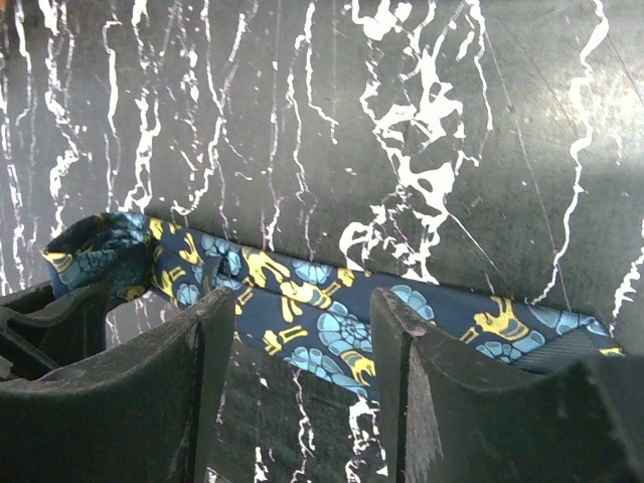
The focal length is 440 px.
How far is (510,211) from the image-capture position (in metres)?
0.192

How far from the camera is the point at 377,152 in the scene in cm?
22.3

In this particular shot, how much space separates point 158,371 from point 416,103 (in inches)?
6.86

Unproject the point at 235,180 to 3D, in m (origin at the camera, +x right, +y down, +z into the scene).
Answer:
(-0.055, -0.039, 0.279)

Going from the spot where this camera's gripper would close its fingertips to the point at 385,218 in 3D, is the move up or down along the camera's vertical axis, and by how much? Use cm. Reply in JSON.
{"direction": "up", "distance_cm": 3.1}

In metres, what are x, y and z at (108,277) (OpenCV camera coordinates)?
(-0.140, 0.023, 0.284)

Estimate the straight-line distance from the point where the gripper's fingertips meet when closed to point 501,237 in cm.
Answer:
10.2

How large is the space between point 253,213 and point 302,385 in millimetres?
113

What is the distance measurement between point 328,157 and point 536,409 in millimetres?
207

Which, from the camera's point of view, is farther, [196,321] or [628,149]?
[628,149]

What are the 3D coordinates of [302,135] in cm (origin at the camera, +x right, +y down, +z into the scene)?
(-1.1, -6.0, 24.7)

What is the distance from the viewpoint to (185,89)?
0.959 feet

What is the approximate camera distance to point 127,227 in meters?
0.312

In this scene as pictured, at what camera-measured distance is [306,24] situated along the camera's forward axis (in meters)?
0.234

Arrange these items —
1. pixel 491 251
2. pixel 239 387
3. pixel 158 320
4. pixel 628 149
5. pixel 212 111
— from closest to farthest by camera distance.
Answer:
pixel 628 149
pixel 491 251
pixel 212 111
pixel 239 387
pixel 158 320

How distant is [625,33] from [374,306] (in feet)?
0.458

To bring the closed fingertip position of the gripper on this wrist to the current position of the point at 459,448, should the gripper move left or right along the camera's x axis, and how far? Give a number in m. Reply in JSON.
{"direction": "right", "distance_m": 0.026}

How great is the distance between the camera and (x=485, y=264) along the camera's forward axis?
0.661 ft

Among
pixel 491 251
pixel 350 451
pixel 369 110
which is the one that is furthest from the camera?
pixel 350 451

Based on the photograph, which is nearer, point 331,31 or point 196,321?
point 196,321

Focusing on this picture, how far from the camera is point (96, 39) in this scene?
33.8 centimetres

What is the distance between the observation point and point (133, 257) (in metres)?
0.303

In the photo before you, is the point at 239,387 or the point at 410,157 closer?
the point at 410,157

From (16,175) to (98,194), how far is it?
0.490 feet

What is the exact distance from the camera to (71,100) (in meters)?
0.370

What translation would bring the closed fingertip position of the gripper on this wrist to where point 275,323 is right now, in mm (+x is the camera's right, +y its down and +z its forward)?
(-20, 30, 110)

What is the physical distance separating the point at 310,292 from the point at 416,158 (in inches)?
3.69
